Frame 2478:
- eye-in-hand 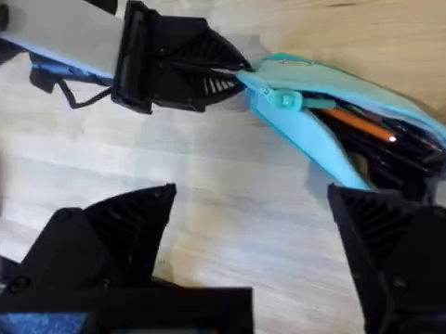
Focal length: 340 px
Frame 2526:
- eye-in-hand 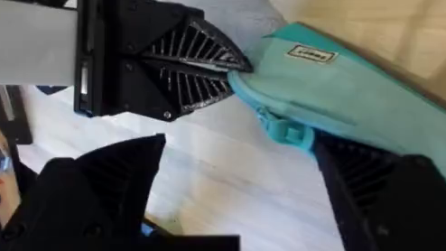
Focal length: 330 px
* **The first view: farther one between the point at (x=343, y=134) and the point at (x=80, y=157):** the point at (x=80, y=157)
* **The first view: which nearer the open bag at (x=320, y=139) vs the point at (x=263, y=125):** the open bag at (x=320, y=139)
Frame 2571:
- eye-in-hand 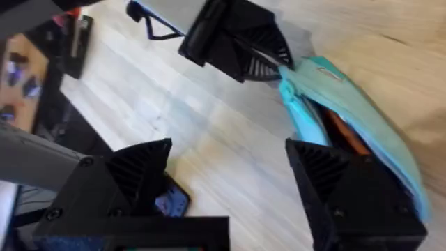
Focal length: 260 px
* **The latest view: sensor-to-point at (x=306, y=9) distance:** 36.9 cm
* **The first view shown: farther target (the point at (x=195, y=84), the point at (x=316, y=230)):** the point at (x=316, y=230)
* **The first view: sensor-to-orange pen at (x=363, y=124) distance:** 31.3 cm
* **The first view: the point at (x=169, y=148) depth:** 50.0 cm
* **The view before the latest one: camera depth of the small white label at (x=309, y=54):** 24.3 cm
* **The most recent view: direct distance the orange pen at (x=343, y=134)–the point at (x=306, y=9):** 19.1 cm
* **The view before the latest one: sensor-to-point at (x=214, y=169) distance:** 40.9 cm
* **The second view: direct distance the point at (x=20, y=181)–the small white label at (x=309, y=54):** 146.0 cm
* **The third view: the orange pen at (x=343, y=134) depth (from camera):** 29.9 cm
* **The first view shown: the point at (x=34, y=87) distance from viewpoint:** 66.1 cm
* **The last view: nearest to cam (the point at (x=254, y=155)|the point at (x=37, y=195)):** the point at (x=254, y=155)
